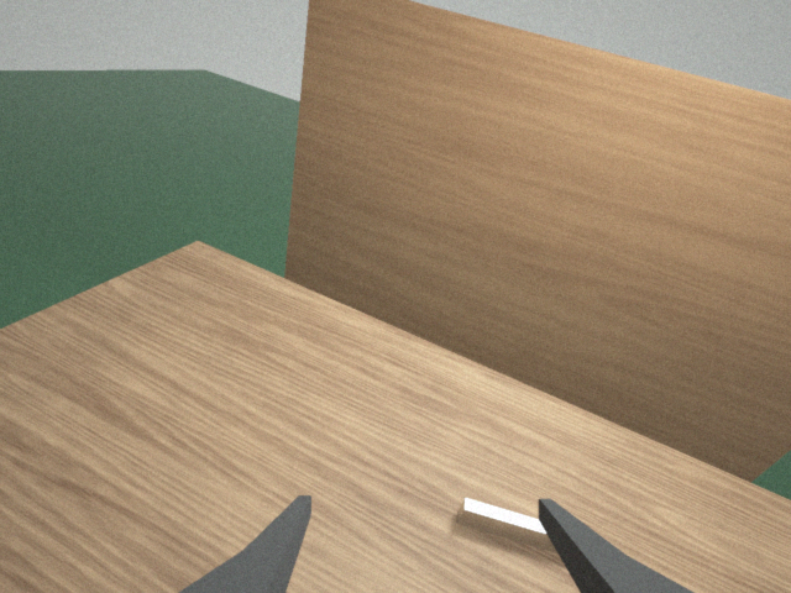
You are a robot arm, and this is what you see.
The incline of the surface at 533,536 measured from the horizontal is 89°.
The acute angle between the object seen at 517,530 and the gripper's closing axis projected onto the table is 10°.
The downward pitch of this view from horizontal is 33°.
